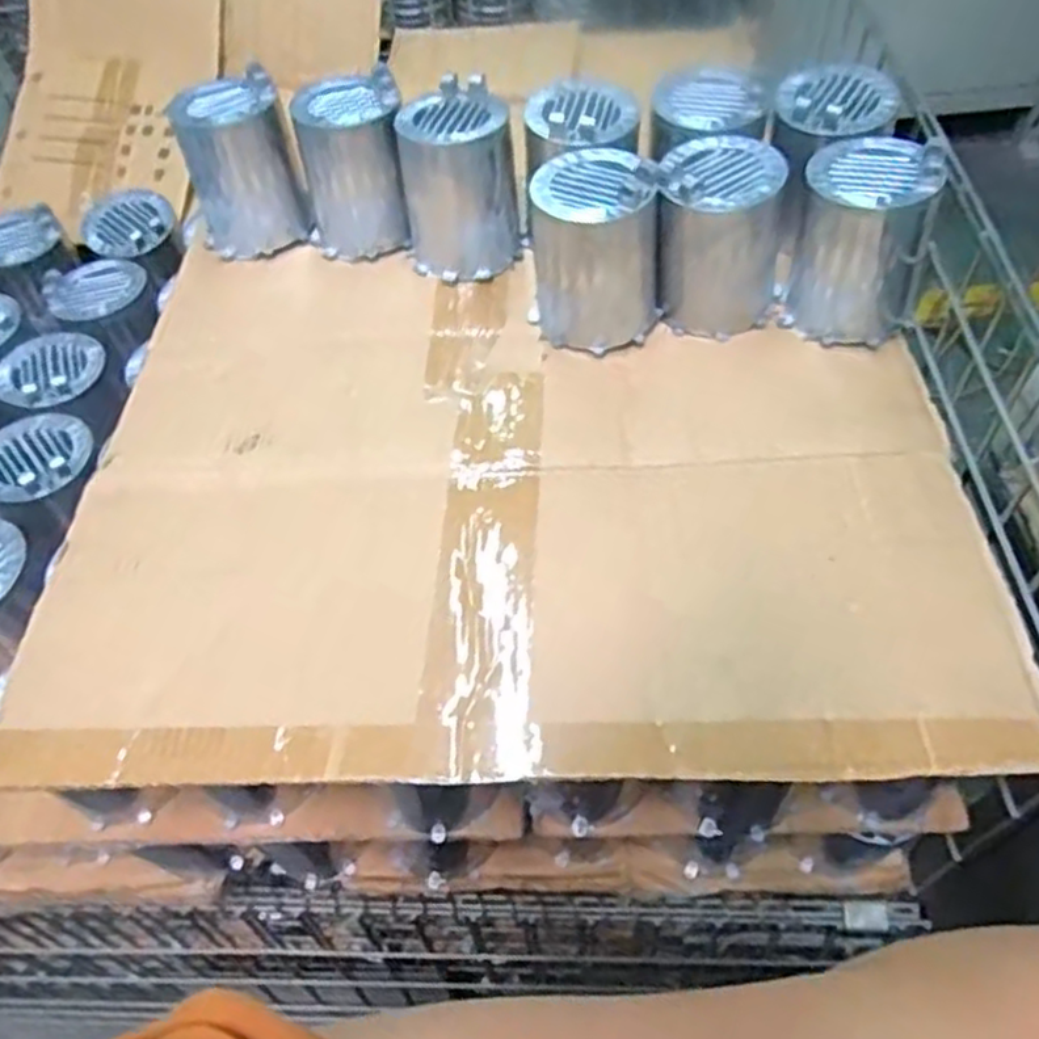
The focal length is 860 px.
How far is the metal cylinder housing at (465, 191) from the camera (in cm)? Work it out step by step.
Edges: (447, 75), (468, 281)
Actual span: about 16.6 cm
Apparent span = sqrt((468 - 447)^2 + (281 - 75)^2) = 207 px
Distance from the camera = focal length * actual span / apparent span = 860 * 16.6 / 207 = 69.0 cm
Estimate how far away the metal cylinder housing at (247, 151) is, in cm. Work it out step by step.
Edges: (214, 80), (270, 255)
Actual span: about 15.4 cm
Apparent span = sqrt((270 - 214)^2 + (255 - 80)^2) = 184 px
Distance from the camera = focal length * actual span / apparent span = 860 * 15.4 / 184 = 72.0 cm
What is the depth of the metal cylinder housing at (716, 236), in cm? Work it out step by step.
Edges: (725, 134), (720, 338)
Actual span: about 15.1 cm
Apparent span = sqrt((725 - 720)^2 + (338 - 134)^2) = 204 px
Distance from the camera = focal length * actual span / apparent span = 860 * 15.1 / 204 = 63.7 cm
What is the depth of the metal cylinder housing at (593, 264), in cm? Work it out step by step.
Edges: (593, 147), (593, 354)
Actual span: about 15.1 cm
Apparent span = 354 - 147 = 207 px
Distance from the camera = focal length * actual span / apparent span = 860 * 15.1 / 207 = 62.7 cm
